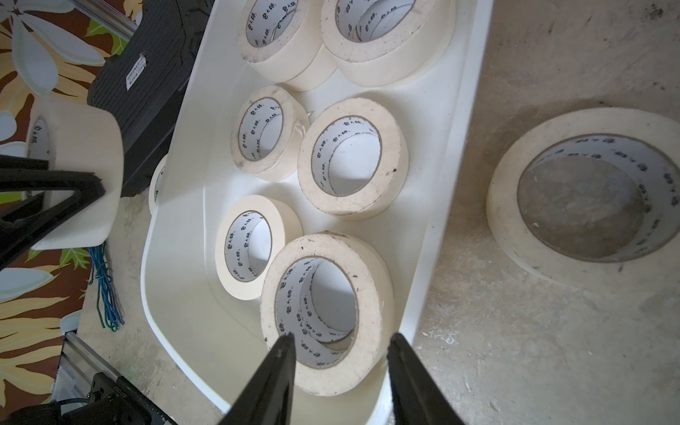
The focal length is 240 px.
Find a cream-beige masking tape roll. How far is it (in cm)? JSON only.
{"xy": [331, 370], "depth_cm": 17.7}
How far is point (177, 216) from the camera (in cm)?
31.6
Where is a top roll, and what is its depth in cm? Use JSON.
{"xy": [383, 39], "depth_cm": 20.4}
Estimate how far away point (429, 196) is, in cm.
23.5
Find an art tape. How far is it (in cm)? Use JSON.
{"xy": [553, 140], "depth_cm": 17.0}
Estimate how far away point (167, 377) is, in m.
0.382
